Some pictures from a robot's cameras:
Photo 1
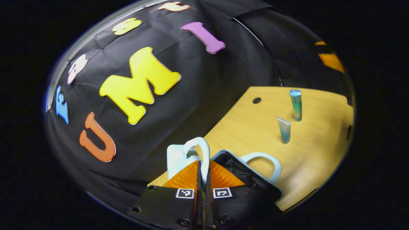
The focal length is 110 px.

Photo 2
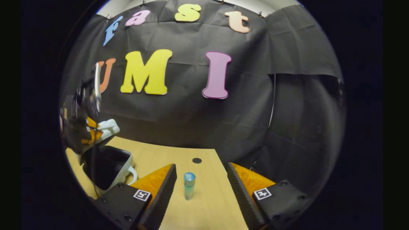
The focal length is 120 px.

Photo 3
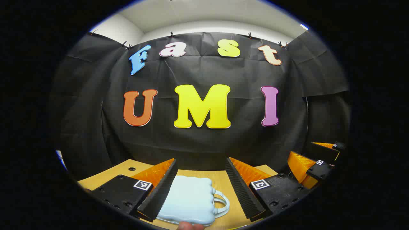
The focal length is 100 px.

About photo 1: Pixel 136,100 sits 38.8 centimeters from the camera.
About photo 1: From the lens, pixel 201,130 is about 53.6 centimeters away.
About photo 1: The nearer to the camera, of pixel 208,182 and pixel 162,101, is pixel 208,182.
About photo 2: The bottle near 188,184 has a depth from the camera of 32.6 centimeters.
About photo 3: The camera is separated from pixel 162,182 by 7.0 centimeters.
